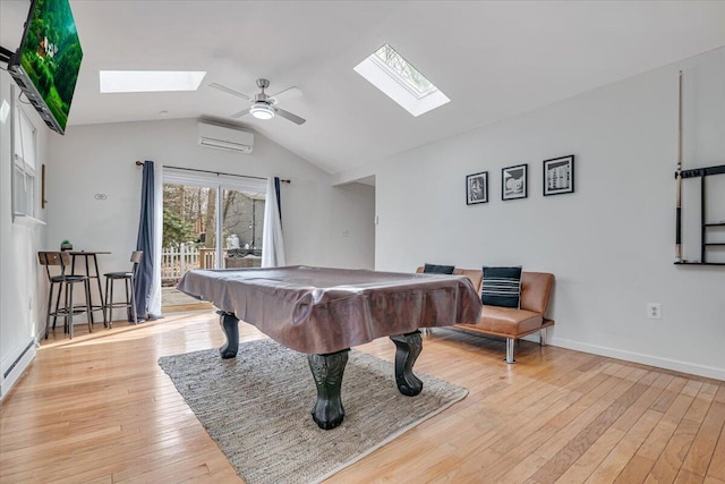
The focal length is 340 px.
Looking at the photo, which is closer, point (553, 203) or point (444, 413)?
point (444, 413)

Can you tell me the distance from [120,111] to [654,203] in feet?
19.4

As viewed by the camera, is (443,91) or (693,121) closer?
(693,121)

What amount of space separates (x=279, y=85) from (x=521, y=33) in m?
2.72

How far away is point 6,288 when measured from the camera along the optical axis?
8.21ft

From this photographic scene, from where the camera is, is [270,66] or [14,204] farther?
[270,66]

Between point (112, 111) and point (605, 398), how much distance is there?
583 cm

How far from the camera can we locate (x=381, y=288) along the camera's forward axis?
1736 mm

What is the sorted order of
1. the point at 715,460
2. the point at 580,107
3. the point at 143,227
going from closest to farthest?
1. the point at 715,460
2. the point at 580,107
3. the point at 143,227

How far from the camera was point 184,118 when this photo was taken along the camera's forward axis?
5.21 m

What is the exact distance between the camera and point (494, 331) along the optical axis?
120 inches

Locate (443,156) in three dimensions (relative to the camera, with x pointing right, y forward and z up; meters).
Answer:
(1.11, 4.63, 1.16)

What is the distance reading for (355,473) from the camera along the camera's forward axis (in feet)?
4.87

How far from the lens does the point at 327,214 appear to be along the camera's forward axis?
22.5 ft

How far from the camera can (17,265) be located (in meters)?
2.83

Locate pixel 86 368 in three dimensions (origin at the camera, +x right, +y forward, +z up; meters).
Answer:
(-2.25, 2.76, -1.03)

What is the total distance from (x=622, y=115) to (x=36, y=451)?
469 cm

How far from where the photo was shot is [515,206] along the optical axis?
384 cm

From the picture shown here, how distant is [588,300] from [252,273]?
3.14m

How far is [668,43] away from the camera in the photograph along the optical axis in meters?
2.64

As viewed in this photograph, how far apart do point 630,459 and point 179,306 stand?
18.1 ft

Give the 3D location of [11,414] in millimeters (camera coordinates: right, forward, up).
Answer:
(-2062, 1992, -1013)

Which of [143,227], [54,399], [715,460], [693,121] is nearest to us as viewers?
[715,460]
